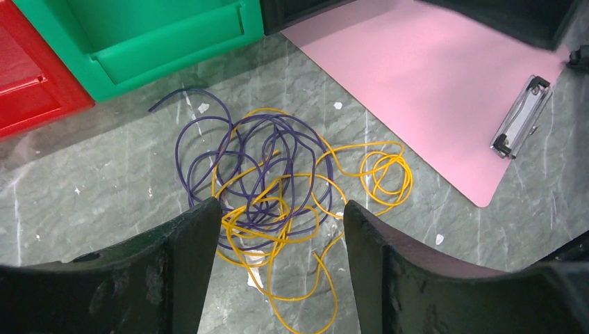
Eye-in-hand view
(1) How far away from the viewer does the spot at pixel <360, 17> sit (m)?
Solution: Looking through the camera, the spot at pixel <360, 17> is about 0.268 m away.
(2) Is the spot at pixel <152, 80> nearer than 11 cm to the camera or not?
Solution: no
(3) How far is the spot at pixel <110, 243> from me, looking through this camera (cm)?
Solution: Looking through the camera, the spot at pixel <110, 243> is about 21.2 cm away.
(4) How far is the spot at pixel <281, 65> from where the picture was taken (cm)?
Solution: The distance from the camera to the spot at pixel <281, 65> is 24.8 cm.
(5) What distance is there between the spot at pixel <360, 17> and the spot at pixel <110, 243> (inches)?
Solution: Measured point to point, the spot at pixel <360, 17> and the spot at pixel <110, 243> are 10.8 in apart.
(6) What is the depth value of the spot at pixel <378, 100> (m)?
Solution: Seen from the camera, the spot at pixel <378, 100> lies at a depth of 0.270 m.
